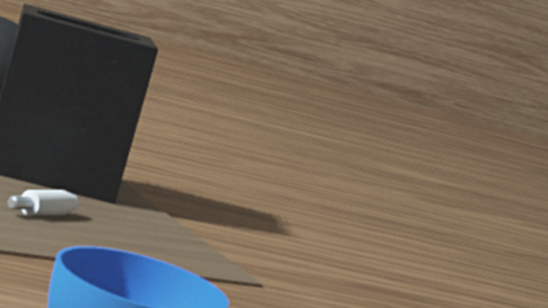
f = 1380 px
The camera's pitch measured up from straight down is 81 degrees.
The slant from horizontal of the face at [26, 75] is 90 degrees.
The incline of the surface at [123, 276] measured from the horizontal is 86 degrees.
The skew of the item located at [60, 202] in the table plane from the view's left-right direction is 56 degrees.
